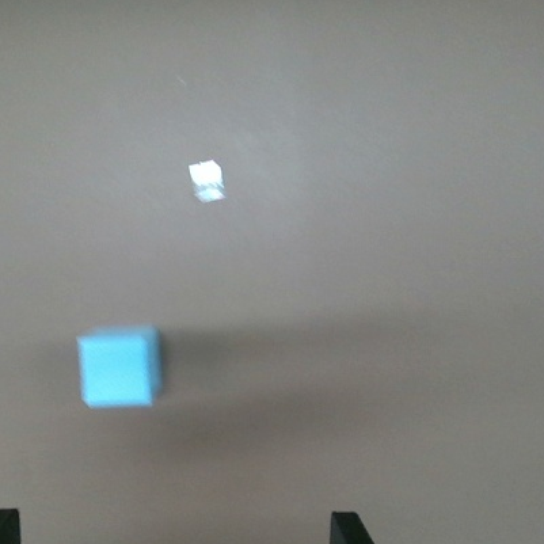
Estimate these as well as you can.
How should the TCP move, along its own three axes, to reach the blue block?
A: 72 mm to the right, then 4 mm up, then 311 mm forward
B: 72 mm to the left, then 4 mm up, then 311 mm forward
B
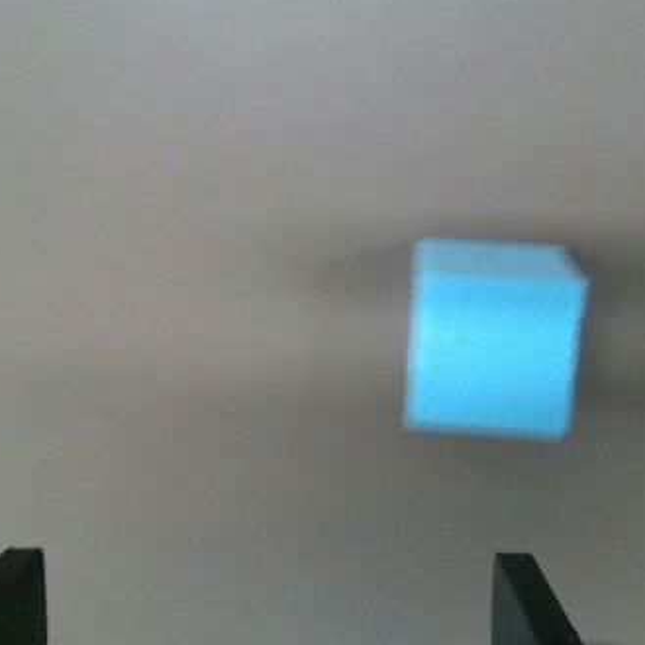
How should the TCP move, along its own three axes, to reach the blue block?
A: 70 mm to the right, then 46 mm up, then 95 mm forward
B: 70 mm to the right, then 46 mm down, then 95 mm forward
C: 70 mm to the left, then 46 mm up, then 95 mm forward
D: 70 mm to the left, then 46 mm down, then 95 mm forward
A
